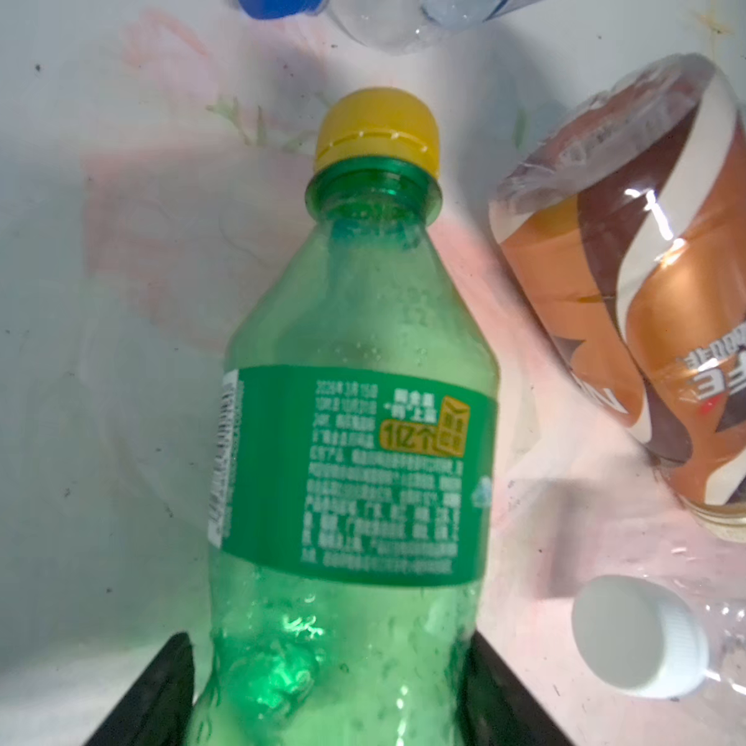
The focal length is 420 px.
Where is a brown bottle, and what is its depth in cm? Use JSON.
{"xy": [646, 309], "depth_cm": 10.9}
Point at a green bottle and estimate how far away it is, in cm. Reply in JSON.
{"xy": [355, 400], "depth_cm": 7.0}
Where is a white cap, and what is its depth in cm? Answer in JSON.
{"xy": [638, 636], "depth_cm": 12.6}
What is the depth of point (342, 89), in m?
0.137
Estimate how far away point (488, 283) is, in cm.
15.4
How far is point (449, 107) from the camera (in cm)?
15.1
